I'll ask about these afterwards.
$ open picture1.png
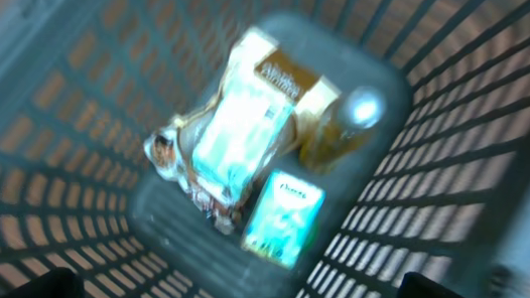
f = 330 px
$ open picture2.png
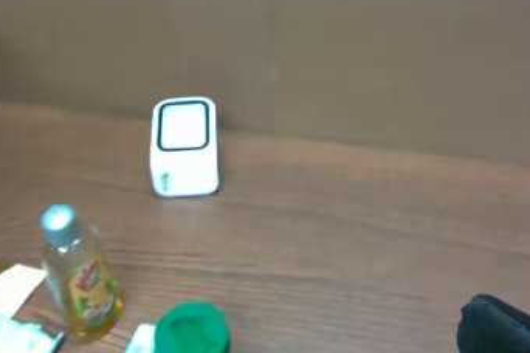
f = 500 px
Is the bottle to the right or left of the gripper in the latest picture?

left

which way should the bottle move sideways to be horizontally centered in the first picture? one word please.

left

